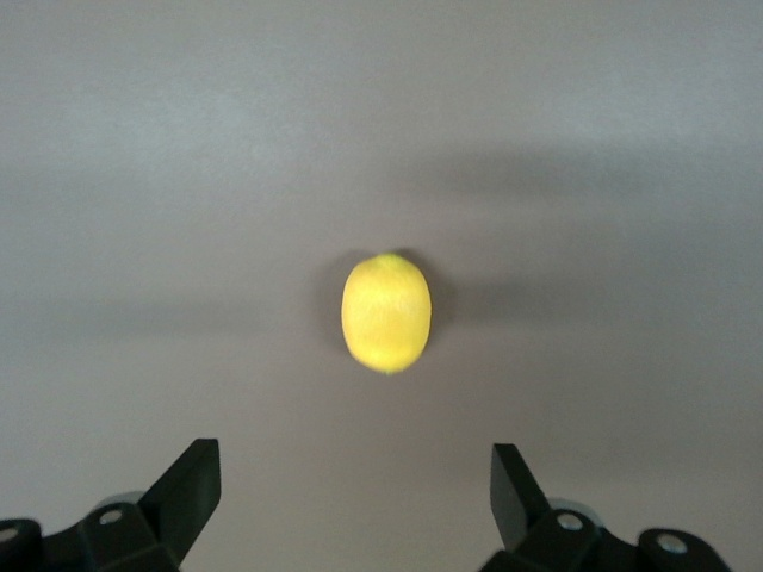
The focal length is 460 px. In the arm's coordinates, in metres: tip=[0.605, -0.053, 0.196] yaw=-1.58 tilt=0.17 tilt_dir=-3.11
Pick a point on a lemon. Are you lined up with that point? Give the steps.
Lemon: at (385, 300)
Going straight down, the gripper lands at: (367, 331)
Error right in the picture ≈ 0.012 m
Error up in the picture ≈ 0.021 m
Picture right, in the arm's axes = (cos(yaw), sin(yaw)) = (cos(-1.58), sin(-1.58)) = (-0.009, -1.000)
Picture up, in the arm's axes = (-sin(yaw), cos(yaw)) = (1.000, -0.009)
Move = error right × picture right + error up × picture up = 0.012 × (-0.009, -1.000) + 0.021 × (1.000, -0.009) = (0.021, -0.012) m
New position = tip + move = (0.605, -0.053) + (0.021, -0.012) = (0.626, -0.065) m
Length of the move = √(0.021² + (-0.012)²) = 0.024 m
Lined up (within 0.02 m)? 0.024 ≥ 0.02, so no
